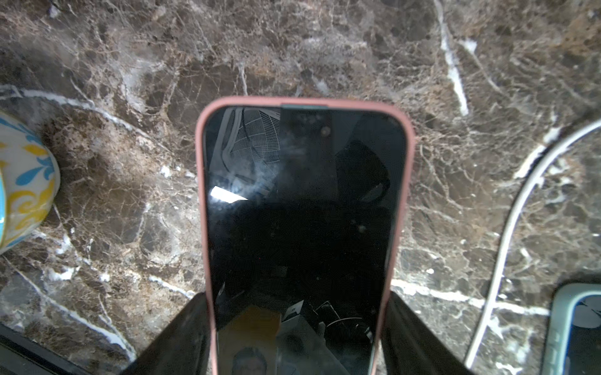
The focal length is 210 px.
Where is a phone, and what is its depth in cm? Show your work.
Position in the image: (320, 205)
Opposite edges: (202, 235), (399, 235)
Apparent size = 399 - 202 = 197 px
Real size ≈ 8.1 cm
Distance from the camera = focal length * real size / apparent size = 210 * 8.1 / 197 = 8.6 cm
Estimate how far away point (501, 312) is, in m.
0.155
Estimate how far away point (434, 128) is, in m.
0.145
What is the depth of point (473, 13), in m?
0.136
